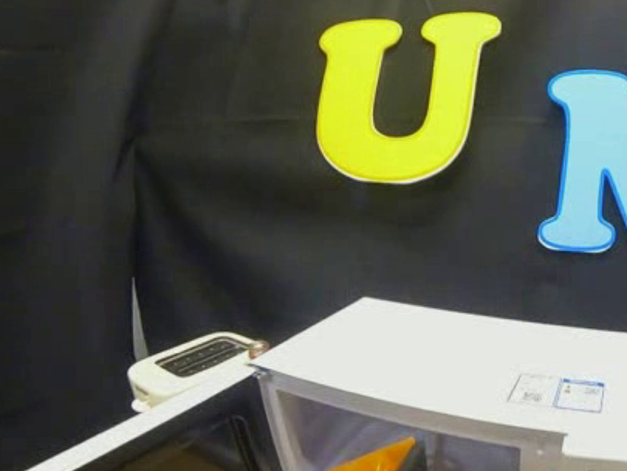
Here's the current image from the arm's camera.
nearest pick (pixel (551, 344), pixel (474, 61)) = pixel (551, 344)
pixel (381, 406) depth estimate (m) = 0.42
estimated 3D distance, pixel (551, 344) to pixel (474, 61) (m) = 0.47
pixel (551, 45) → pixel (618, 271) length (m) = 0.39
sensor-to-pixel (245, 312) distance (m) = 0.96
more distant of pixel (361, 358) / pixel (551, 45) = pixel (551, 45)
